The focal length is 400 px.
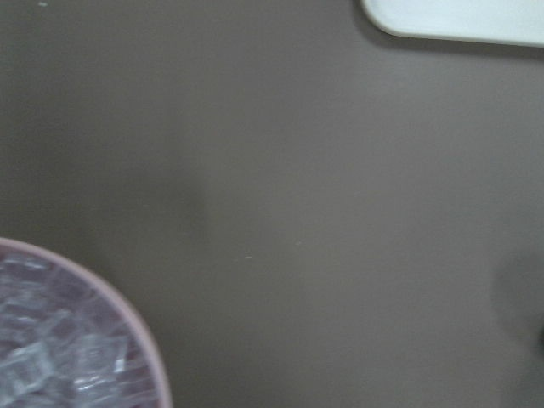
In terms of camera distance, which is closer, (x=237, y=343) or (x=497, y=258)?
(x=237, y=343)

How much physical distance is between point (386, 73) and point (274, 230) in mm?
166

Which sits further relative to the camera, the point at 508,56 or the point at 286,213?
the point at 508,56

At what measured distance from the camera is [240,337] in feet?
0.993

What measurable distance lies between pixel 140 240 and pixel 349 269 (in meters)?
0.165

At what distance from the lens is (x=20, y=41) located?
30.5cm

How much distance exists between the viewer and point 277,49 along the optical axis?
32.9 cm

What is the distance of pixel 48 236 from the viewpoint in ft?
0.962

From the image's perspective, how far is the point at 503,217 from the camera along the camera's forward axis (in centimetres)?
33.9

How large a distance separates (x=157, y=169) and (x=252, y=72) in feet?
0.363

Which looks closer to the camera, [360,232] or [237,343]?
[237,343]

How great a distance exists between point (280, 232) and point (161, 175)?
0.336ft

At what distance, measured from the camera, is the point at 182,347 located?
29.7 cm

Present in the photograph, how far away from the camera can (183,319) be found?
0.299 m

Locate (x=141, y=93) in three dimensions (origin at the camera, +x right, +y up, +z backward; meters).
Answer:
(-0.103, 0.089, -0.312)

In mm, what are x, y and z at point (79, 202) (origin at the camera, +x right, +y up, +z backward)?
(-146, 3, -298)

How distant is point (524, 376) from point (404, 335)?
0.358 ft

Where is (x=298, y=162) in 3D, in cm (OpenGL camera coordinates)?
(2.1, 3.5, -32.2)

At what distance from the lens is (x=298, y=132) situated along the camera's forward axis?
0.325 meters

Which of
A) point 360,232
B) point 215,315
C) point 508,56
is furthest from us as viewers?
point 508,56

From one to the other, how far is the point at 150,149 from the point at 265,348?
17.8 centimetres

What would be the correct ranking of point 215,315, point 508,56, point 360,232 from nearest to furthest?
point 215,315 → point 360,232 → point 508,56

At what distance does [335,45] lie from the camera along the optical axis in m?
0.336
